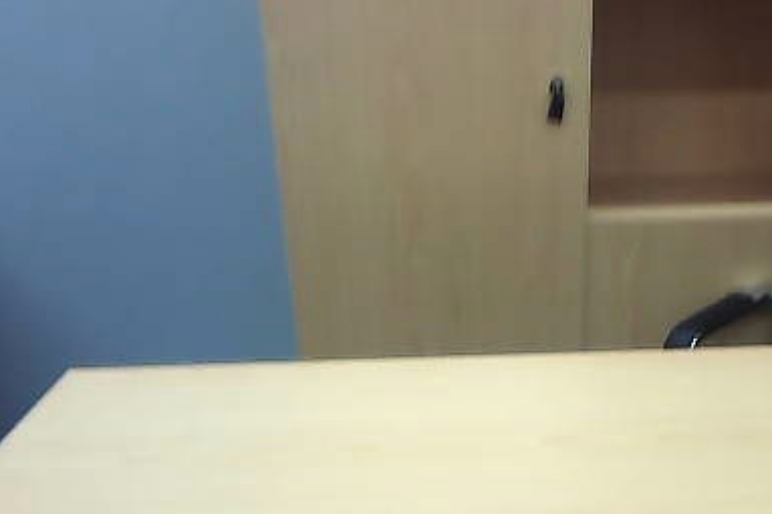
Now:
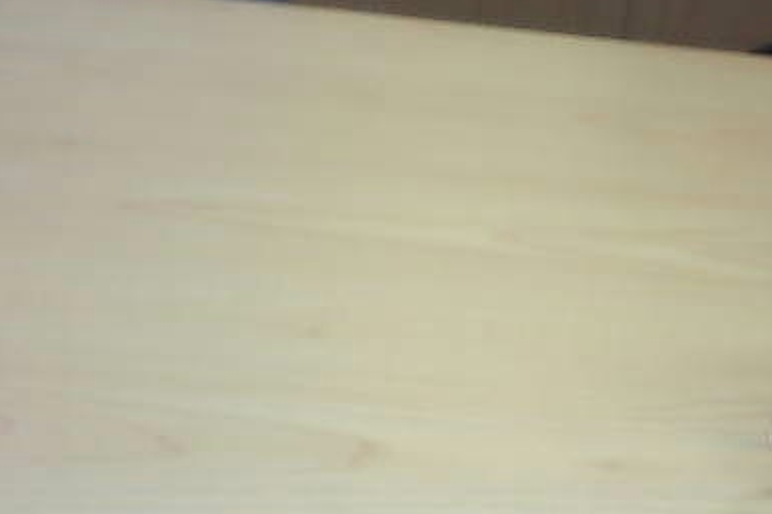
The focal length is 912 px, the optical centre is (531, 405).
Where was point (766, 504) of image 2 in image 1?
out of view
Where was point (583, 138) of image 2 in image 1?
[549, 464]
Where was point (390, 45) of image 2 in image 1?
[384, 392]
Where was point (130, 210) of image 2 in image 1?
out of view
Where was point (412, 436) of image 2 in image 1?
out of view
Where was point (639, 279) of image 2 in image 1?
out of view
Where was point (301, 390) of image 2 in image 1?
out of view
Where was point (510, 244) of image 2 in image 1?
out of view
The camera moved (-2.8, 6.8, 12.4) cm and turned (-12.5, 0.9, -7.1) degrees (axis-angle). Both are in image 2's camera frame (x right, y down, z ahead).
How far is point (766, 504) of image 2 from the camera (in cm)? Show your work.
Match in image 1: out of view, so can't triangulate
Estimated depth ≈ 34.4 cm
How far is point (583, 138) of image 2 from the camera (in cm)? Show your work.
Match in image 1: (549, 464)
Lens distortion: small
Corrected for the turn = (549, 464) rotated by (12.5, -0.9, 7.1) degrees = (540, 265)
Shift in y = 265 - 138 = 127 px
Pixels from centre = 265 - 405 = -140 px
Depth = (focal length · move down - pixels from centre · move ahead) / shift = (912 · 6.8 - (-140) · 12.4) / 127 = (6201.6 - (-1736)) / 127 = 7937.6 / 127 = 62.5 cm
